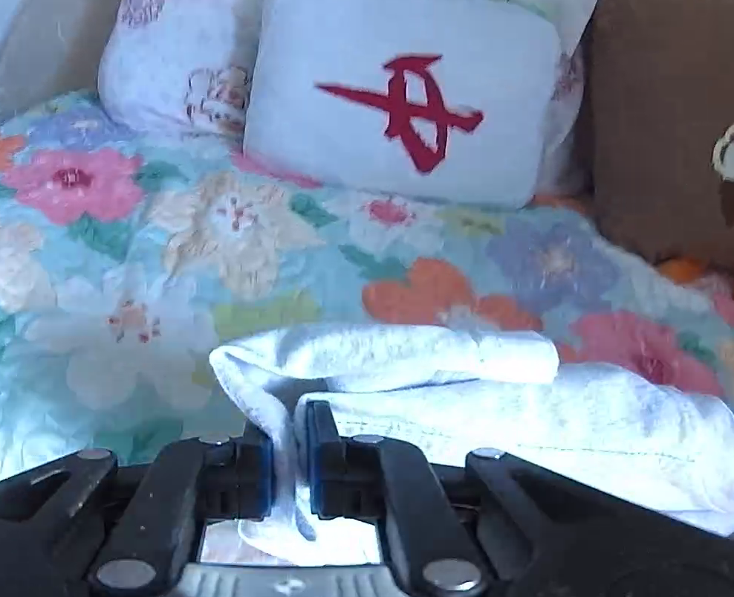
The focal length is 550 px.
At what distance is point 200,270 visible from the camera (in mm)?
425

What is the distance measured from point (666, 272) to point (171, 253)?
20.30 inches

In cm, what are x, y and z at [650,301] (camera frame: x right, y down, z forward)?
(28.7, 0.4, 50.7)

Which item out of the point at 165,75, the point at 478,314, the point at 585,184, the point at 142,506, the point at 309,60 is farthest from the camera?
the point at 585,184

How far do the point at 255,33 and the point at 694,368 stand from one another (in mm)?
594

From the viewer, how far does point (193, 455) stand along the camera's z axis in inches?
3.58

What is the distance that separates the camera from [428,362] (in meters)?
0.167

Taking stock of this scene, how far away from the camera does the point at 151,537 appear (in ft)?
0.214

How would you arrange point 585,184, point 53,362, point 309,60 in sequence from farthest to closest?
1. point 585,184
2. point 309,60
3. point 53,362

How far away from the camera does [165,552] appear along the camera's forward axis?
0.205 feet

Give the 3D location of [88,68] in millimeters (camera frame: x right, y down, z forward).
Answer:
(-444, -378, 768)

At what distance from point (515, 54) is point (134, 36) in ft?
1.489

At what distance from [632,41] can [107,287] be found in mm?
606

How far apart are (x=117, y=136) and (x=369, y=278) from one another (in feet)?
1.177

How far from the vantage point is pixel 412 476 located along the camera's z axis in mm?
88

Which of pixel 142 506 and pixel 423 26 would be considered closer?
pixel 142 506

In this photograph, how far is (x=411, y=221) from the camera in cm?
55.1

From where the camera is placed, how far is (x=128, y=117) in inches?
24.01

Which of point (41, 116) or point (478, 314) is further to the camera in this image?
point (41, 116)

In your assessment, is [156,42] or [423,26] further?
[156,42]

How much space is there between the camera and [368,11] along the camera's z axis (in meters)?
0.527

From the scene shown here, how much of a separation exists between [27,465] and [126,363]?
100 mm

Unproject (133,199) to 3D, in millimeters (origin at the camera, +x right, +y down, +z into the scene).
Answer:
(-216, -93, 480)
